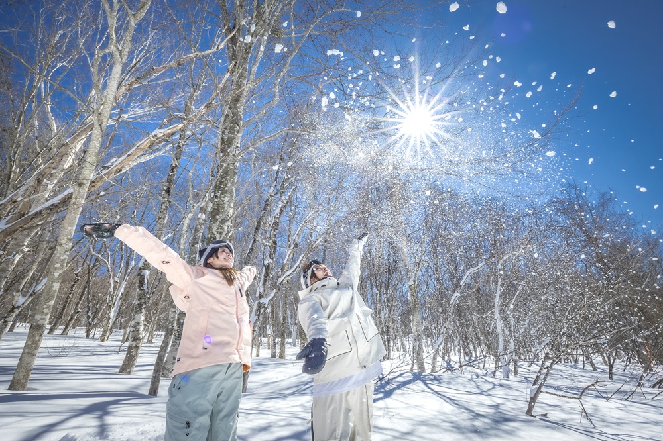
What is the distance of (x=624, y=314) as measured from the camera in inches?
513

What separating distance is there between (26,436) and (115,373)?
18.5 feet

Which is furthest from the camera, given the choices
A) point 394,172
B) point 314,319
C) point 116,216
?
point 116,216

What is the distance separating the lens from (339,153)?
294 inches

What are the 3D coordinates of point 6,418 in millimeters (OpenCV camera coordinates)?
(-2868, 1755, 2551)

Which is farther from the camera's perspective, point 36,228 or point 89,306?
point 89,306

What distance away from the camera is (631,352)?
45.2ft

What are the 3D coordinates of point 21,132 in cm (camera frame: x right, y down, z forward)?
(-934, -267, 870)

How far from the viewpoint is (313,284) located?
2.71 meters

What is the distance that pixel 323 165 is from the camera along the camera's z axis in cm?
838

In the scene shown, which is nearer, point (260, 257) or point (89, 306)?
point (260, 257)

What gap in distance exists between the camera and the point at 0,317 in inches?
642

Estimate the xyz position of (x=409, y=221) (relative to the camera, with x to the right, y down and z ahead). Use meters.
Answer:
(3.20, 0.04, 11.85)

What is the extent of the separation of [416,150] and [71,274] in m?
35.2

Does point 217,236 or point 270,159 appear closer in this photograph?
point 217,236

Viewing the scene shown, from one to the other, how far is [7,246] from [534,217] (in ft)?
61.5

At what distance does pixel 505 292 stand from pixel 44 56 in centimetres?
1843

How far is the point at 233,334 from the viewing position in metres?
2.14

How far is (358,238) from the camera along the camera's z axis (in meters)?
3.85

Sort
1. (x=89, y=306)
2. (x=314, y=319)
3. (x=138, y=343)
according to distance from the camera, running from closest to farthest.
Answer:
(x=314, y=319), (x=138, y=343), (x=89, y=306)

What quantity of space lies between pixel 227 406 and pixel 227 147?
374 cm

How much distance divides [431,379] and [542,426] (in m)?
4.04

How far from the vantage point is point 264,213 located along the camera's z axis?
8367 millimetres
